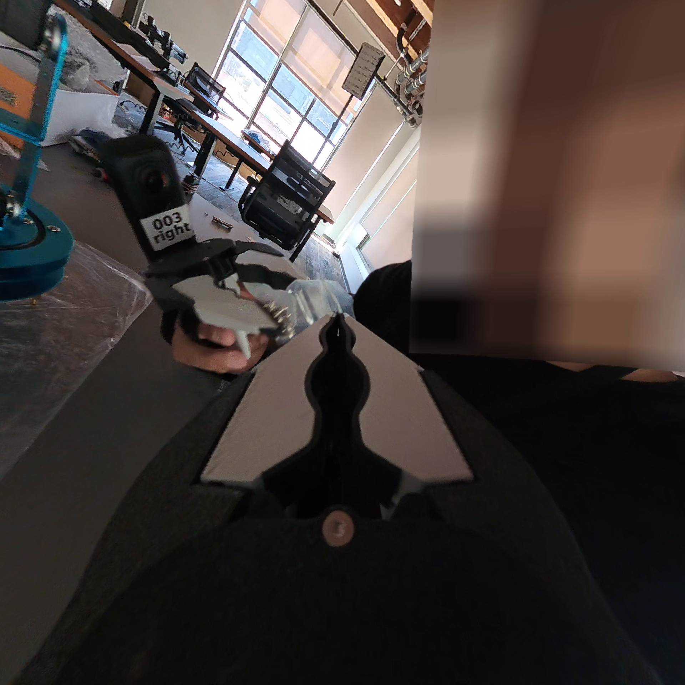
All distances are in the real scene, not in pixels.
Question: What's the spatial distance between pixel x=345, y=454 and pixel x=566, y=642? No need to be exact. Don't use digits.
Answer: Twenty-nine centimetres.

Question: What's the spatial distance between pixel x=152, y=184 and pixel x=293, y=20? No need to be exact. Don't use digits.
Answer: Six hundred sixty-five centimetres.

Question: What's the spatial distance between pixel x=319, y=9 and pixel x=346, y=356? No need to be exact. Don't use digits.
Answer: Six hundred sixty-nine centimetres.

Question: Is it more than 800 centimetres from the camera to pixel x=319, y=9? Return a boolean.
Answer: False

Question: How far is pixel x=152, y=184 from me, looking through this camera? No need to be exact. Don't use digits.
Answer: Twenty-one centimetres.

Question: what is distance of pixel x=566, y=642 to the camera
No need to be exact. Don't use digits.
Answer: Four centimetres.

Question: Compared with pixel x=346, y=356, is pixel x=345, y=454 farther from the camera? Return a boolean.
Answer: True

